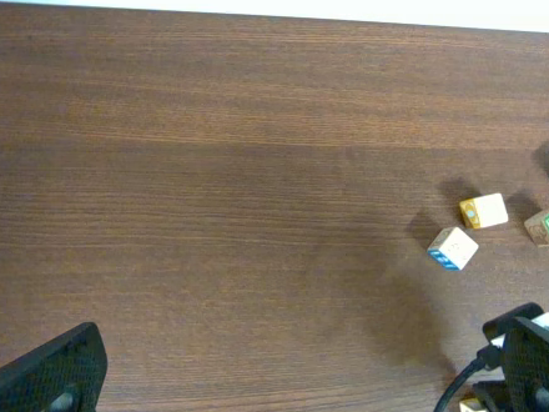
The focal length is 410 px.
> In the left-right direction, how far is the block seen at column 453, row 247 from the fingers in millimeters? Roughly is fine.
143 millimeters right
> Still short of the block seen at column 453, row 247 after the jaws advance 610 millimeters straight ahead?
no
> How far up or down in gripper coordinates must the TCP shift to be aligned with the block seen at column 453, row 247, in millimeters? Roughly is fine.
143 millimeters down
